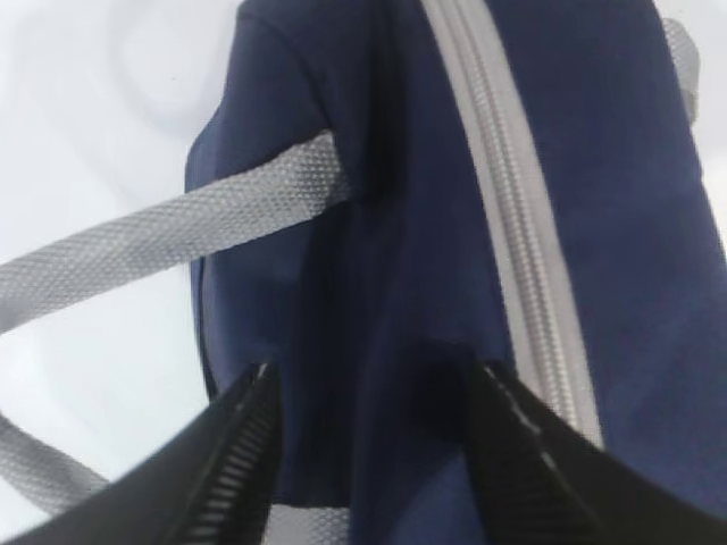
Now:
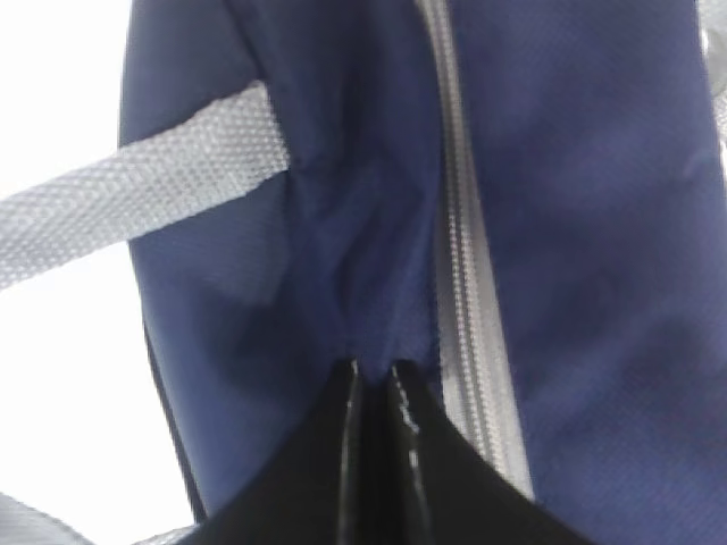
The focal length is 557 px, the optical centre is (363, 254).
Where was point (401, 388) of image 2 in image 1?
on the gripper
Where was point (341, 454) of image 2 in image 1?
on the gripper
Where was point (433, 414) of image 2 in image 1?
on the gripper
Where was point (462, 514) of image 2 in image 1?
on the gripper
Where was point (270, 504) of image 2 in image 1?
on the gripper
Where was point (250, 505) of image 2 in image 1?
on the gripper
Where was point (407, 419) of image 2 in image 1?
on the gripper
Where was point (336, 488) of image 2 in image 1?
on the gripper
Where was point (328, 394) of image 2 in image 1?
on the gripper
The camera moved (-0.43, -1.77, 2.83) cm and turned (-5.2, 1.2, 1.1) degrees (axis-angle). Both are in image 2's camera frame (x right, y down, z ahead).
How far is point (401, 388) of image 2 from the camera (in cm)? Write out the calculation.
Match in image 1: it moves with the camera, so can't triangulate
Depth ≈ 10.1 cm
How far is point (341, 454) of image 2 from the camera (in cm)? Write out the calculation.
Match in image 1: it moves with the camera, so can't triangulate
Depth ≈ 8.2 cm
